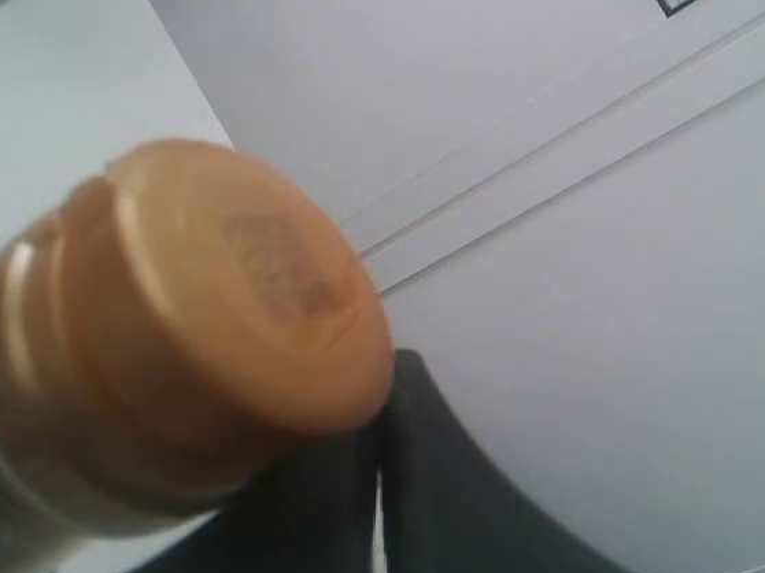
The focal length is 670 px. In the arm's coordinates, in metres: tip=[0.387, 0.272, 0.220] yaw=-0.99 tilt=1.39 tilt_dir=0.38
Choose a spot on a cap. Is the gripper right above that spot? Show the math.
Cap: at (185, 320)
Going straight down, the gripper lands: below the image
Gap right in the image ≈ -0.049 m
Gap up in the image ≈ -0.029 m (measured in the arm's xy plane; from this camera angle, the point appears above the landing spot)
Image right, in the arm's axes = (cos(yaw), sin(yaw)) = (cos(-0.99), sin(-0.99)) = (0.549, -0.836)
Image up, in the arm's axes = (-sin(yaw), cos(yaw)) = (0.836, 0.549)
Move = gap right * image right + gap up * image up = -0.049 * (0.549, -0.836) + (-0.029) * (0.836, 0.549) = (-0.051, 0.025) m
Goal = tip + move = (0.387, 0.272) + (-0.051, 0.025) = (0.336, 0.297) m
Distance to move = sqrt((-0.051)^2 + 0.025^2) = 0.057 m
Lined up (within 0.02 m)? 0.057 >= 0.02, so no
